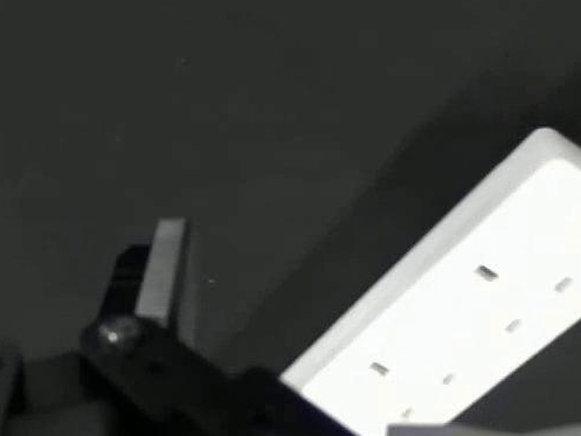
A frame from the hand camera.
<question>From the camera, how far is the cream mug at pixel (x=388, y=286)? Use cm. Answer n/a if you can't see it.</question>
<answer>n/a</answer>
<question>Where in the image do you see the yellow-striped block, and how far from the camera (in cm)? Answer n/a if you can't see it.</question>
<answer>n/a</answer>
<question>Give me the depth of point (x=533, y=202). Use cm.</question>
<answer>24.1</answer>
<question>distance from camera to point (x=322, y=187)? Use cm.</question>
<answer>27.1</answer>
